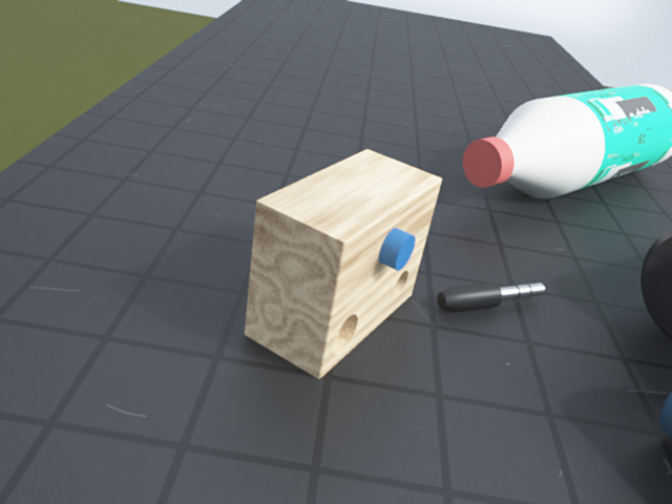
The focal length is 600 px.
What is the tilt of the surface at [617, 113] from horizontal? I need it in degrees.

35

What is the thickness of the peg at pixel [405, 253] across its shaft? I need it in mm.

16

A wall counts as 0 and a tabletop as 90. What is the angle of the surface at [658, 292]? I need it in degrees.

0

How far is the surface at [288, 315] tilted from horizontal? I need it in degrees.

90

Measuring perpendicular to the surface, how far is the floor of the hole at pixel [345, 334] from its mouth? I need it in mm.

6

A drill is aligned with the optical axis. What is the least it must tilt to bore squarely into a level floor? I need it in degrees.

59

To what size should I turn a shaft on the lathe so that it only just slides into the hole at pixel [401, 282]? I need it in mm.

13

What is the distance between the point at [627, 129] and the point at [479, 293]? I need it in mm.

213

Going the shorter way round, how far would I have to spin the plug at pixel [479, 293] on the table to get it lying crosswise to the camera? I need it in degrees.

21

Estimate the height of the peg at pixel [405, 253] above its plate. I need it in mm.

8

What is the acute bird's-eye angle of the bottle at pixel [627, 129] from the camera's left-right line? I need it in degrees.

39

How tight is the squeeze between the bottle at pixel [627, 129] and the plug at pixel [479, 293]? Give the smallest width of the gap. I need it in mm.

82

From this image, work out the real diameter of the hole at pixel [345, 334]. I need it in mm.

18

